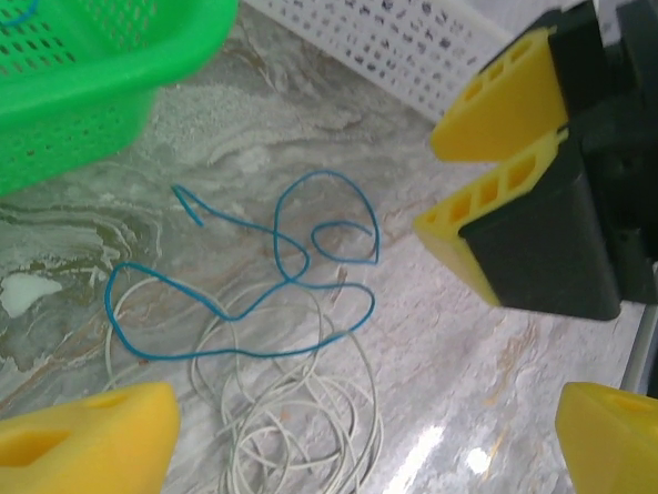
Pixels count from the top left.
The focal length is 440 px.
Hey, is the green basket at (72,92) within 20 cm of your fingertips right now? Yes.
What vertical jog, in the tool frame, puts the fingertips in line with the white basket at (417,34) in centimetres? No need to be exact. 7 up
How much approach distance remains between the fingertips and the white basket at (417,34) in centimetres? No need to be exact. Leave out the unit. 23
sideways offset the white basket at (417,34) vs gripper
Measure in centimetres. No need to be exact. 3 right
